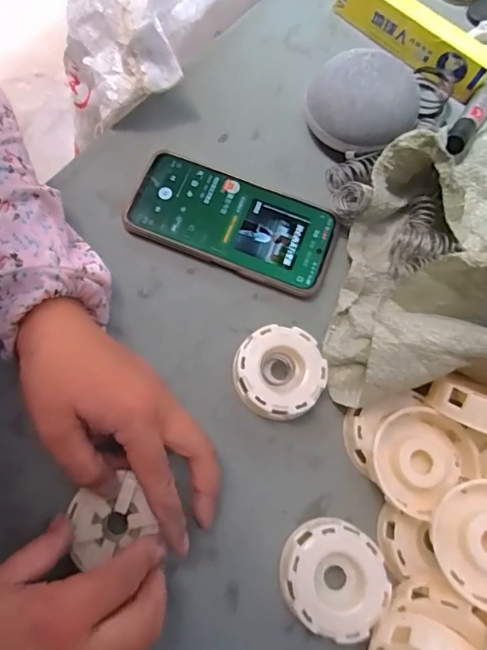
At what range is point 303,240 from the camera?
386mm

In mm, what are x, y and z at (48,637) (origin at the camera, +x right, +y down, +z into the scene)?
(-87, 136, 209)

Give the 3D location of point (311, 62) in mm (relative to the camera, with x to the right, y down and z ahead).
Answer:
(62, -251, 443)

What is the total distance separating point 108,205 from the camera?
38.5 centimetres

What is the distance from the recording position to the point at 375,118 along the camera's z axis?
38.9 cm

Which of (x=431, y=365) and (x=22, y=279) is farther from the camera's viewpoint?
(x=431, y=365)

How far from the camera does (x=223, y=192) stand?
1.287 feet

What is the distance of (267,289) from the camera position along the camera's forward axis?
1.250ft

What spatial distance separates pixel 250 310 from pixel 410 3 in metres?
0.340

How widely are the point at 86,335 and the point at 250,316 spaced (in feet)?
0.430

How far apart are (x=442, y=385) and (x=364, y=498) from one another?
0.095 m

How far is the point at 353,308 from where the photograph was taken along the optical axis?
1.237ft

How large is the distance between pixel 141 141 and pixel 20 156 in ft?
0.368

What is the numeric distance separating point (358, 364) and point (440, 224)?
134 mm

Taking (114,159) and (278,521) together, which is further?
(114,159)

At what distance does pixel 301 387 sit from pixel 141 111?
282mm

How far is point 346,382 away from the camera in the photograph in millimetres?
370

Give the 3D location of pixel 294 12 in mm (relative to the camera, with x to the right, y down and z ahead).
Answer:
(50, -323, 475)

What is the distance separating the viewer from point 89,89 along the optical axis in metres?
0.517

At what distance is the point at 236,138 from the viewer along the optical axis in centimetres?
42.2

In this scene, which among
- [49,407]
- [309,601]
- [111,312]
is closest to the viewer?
[49,407]

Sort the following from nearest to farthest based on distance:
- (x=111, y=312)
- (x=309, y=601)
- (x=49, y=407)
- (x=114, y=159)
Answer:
(x=49, y=407)
(x=309, y=601)
(x=111, y=312)
(x=114, y=159)
